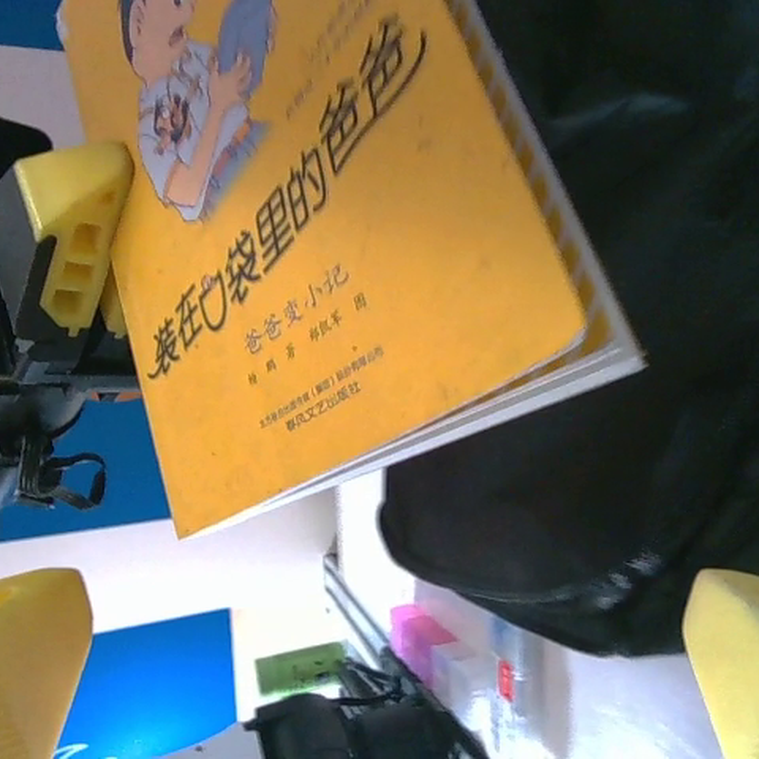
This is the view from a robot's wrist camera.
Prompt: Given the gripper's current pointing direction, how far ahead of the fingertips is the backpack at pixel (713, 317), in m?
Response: around 0.097 m

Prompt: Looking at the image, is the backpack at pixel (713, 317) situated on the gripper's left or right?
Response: right

